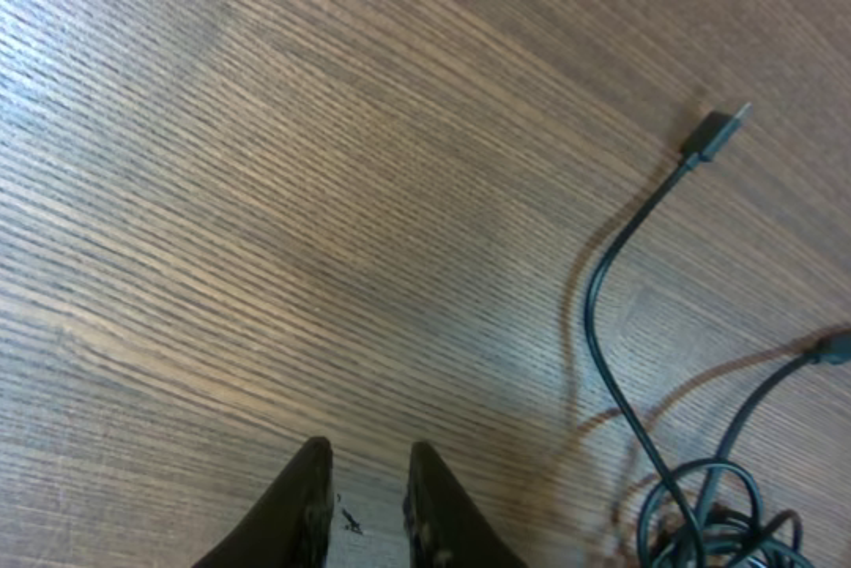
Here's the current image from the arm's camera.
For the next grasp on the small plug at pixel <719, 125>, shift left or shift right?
right

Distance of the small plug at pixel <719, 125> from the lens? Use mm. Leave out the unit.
177

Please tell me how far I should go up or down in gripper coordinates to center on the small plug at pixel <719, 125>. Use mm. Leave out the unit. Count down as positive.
-45

